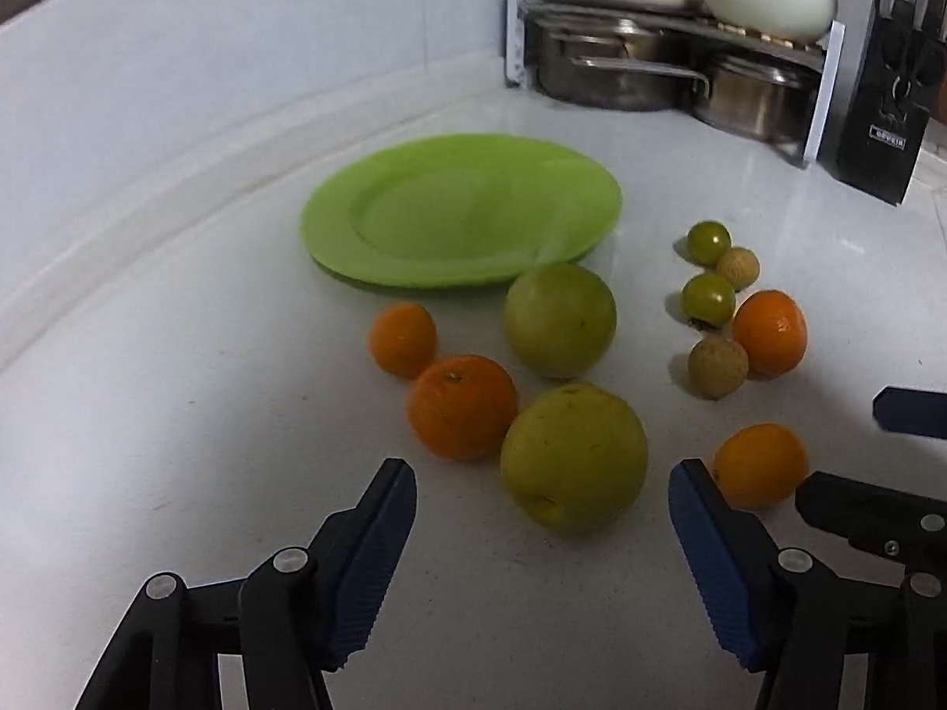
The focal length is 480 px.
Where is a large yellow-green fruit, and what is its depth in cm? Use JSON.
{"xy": [575, 452], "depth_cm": 14.1}
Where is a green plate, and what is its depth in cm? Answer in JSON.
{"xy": [458, 208], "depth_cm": 32.5}
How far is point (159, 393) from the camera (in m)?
0.201
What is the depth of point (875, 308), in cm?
26.9
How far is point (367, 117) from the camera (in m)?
0.445
